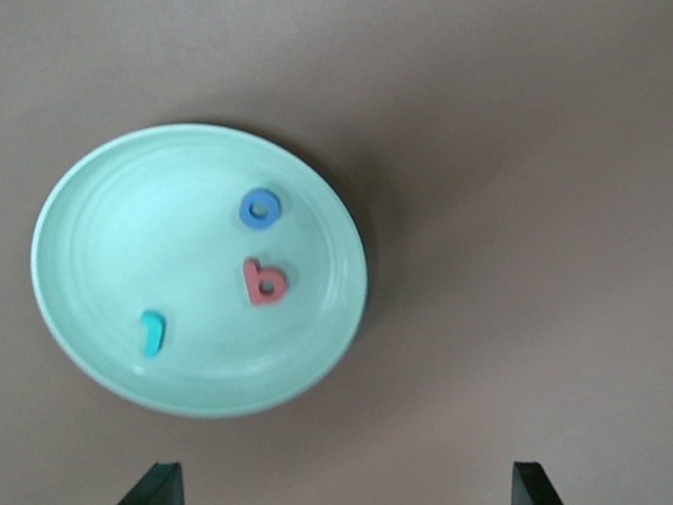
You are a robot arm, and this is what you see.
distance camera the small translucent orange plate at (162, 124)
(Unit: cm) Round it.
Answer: I'd need a view that shows the small translucent orange plate, and this one doesn't.
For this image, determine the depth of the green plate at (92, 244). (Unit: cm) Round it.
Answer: roughly 35cm
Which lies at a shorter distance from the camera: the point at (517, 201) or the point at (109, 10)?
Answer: the point at (109, 10)
